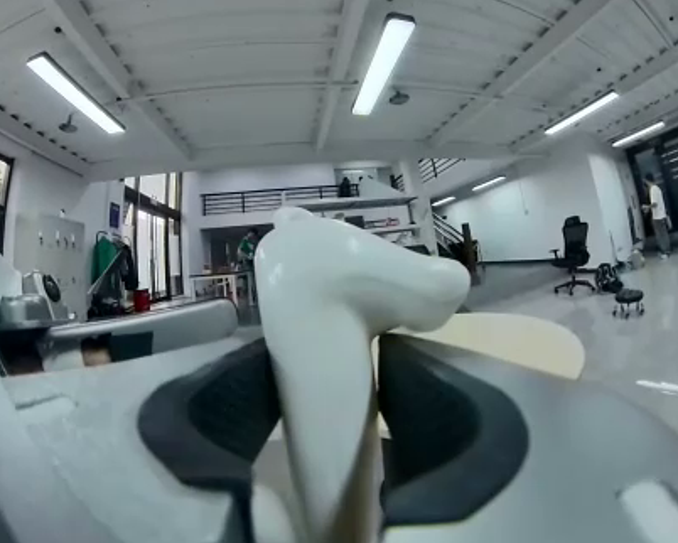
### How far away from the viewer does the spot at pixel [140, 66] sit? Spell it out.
one hundred thirty-seven centimetres

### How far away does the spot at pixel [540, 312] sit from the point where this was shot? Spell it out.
three hundred five centimetres

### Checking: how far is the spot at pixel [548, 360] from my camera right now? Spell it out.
sixty-nine centimetres

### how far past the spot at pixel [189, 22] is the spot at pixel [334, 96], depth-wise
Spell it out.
one hundred centimetres

